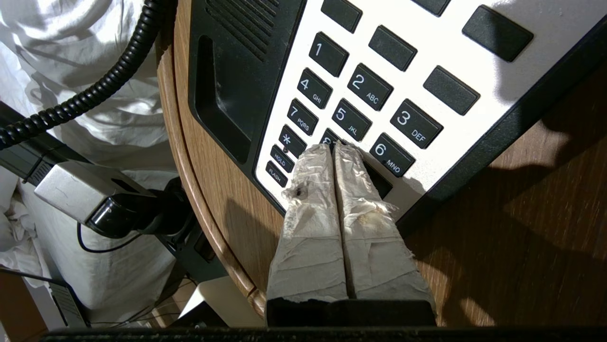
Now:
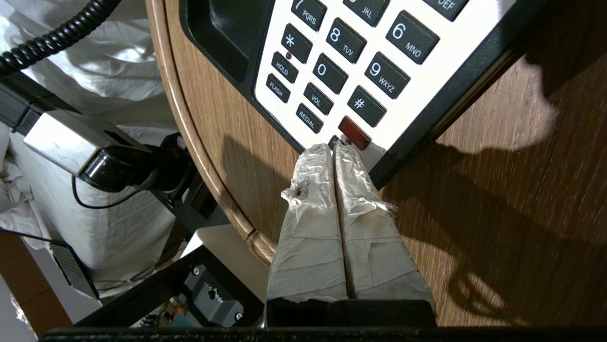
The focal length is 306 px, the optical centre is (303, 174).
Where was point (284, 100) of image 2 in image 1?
[282, 186]
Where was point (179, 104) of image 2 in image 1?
[185, 166]
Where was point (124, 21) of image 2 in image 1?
[137, 78]
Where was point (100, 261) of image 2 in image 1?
[99, 301]
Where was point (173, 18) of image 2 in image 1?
[182, 92]
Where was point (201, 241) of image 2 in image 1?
[202, 297]
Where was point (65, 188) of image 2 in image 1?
[69, 229]
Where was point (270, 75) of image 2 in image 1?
[269, 162]
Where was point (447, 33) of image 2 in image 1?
[420, 160]
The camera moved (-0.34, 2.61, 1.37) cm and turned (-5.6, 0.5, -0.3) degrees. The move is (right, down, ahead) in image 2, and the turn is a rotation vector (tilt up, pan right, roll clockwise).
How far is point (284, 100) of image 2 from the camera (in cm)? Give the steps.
In image 1: (282, 186)
Lens distortion: small
With the camera's turn undone = (282, 186) rotated by (5.6, -0.5, 0.3) degrees = (279, 156)
Parallax in y = 156 − 100 = 56 px
Pixels from centre = 156 − 174 = -18 px
Depth = (focal length × move down − pixels from centre × move ahead) / parallax = (306 × 2.61 − (-18) × 1.37) / 56 = (798.66 − (-24.66)) / 56 = 823.32 / 56 = 14.7 cm
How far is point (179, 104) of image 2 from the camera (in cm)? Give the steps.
In image 1: (185, 166)
Lens distortion: small
With the camera's turn undone = (185, 166) rotated by (5.6, -0.5, 0.3) degrees = (181, 135)
Parallax in y = 135 − 104 = 31 px
Pixels from centre = 135 − 174 = -39 px
Depth = (focal length × move down − pixels from centre × move ahead) / parallax = (306 × 2.61 − (-39) × 1.37) / 31 = (798.66 − (-53.43)) / 31 = 852.09 / 31 = 27.5 cm
